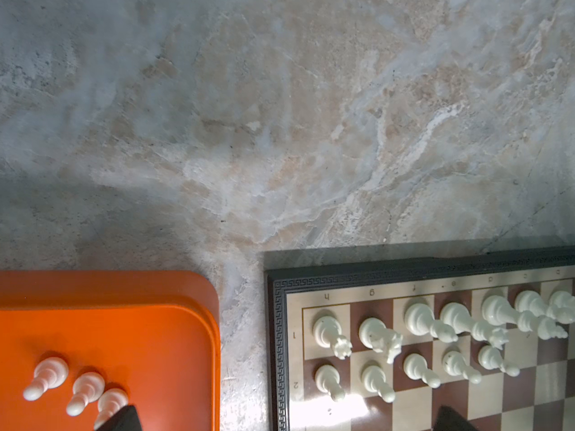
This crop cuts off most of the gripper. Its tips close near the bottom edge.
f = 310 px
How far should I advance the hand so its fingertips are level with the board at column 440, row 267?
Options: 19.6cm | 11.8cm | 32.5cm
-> 11.8cm
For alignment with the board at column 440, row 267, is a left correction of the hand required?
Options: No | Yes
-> No
